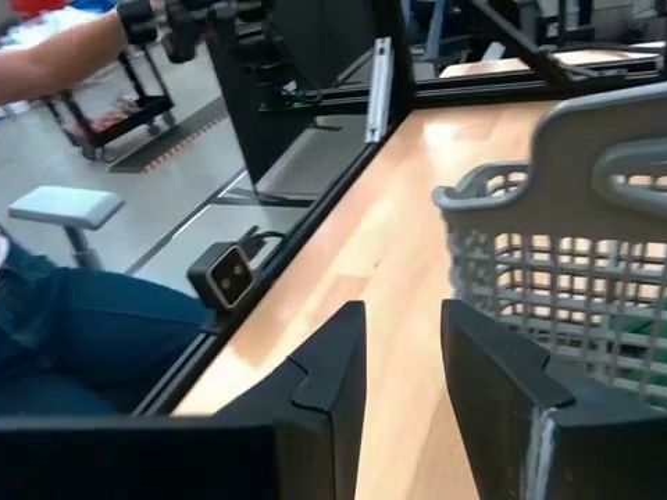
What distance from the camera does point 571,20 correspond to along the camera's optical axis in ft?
8.768

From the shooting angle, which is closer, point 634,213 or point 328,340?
point 328,340

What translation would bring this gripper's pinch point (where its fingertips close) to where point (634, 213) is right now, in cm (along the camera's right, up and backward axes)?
(7.5, 2.9, -2.4)

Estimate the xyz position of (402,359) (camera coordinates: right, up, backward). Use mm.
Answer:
(50, -78, -323)

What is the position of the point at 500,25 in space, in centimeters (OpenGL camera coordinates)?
(21.9, 29.4, -57.7)

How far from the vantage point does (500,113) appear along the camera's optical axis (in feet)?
1.983

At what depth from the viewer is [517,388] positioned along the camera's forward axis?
0.064 metres

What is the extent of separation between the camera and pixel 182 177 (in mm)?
3075

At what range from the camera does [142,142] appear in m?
3.780

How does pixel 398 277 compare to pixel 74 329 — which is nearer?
pixel 398 277

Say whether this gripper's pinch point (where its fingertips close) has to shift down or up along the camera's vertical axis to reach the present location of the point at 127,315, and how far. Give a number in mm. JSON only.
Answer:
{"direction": "down", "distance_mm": 102}

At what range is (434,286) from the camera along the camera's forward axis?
373mm

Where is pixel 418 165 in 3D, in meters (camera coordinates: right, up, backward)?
(0.105, 0.103, -0.550)

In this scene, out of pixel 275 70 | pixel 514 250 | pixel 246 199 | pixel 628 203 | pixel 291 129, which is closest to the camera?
pixel 628 203

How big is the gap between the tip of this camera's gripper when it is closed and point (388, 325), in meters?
0.250

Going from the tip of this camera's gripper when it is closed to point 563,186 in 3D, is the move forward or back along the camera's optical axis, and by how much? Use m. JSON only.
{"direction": "forward", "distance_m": 0.029}

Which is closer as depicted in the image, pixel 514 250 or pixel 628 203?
pixel 628 203

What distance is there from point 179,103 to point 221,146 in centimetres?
97.8

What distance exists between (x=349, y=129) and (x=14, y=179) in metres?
2.733

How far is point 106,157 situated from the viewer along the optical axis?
146.30 inches

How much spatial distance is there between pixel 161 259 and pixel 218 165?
1030 mm

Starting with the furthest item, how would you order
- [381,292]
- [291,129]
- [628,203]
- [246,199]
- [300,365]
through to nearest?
[291,129] → [246,199] → [381,292] → [628,203] → [300,365]

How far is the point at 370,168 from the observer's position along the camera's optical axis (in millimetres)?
583

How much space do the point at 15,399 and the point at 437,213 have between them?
72.8 cm

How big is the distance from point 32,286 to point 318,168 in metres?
1.900

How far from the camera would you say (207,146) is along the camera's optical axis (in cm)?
345.5

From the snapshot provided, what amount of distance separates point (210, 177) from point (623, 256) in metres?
2.964
